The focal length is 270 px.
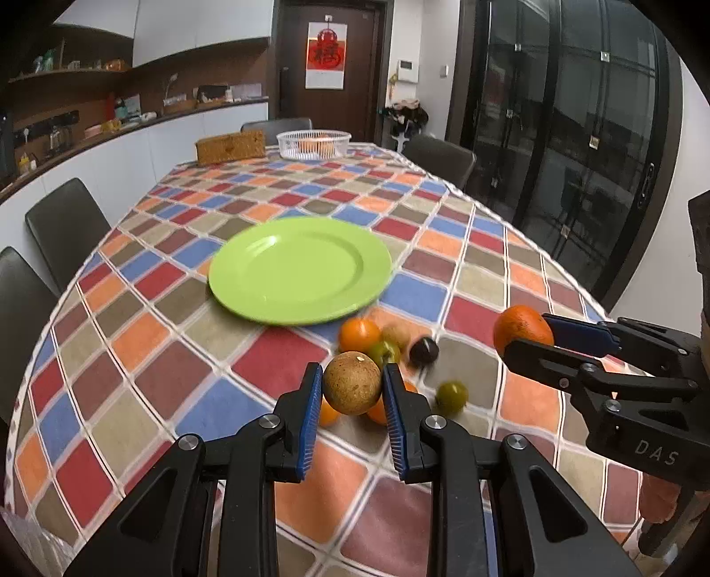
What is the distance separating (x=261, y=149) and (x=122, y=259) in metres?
0.677

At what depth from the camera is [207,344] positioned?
0.237 m

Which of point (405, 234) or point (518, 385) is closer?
point (518, 385)

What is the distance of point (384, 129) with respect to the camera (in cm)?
204.7

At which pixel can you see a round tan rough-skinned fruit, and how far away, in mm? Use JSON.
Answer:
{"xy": [353, 383], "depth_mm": 108}

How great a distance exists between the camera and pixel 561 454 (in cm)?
16.1

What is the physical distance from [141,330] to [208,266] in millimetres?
131

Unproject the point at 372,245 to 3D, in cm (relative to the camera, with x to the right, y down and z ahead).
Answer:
(2.6, -7.4, 35.4)

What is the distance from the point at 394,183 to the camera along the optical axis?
644 mm

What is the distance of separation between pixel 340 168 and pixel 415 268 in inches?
20.43

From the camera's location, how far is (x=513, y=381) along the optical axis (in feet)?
0.734

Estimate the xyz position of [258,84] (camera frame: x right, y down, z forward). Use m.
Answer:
(-0.704, -1.635, 1.484)

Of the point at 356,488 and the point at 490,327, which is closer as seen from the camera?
the point at 356,488

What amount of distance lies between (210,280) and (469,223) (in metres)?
0.463

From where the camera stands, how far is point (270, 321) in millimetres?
239

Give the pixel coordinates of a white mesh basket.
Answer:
(313, 144)

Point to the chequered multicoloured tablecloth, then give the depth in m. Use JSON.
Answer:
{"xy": [147, 337], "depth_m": 0.233}

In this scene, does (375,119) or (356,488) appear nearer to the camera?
(356,488)

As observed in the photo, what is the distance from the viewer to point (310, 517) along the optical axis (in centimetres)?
13.6

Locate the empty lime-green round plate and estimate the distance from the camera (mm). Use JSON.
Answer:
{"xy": [266, 284], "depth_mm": 302}

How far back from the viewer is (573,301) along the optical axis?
33.1cm
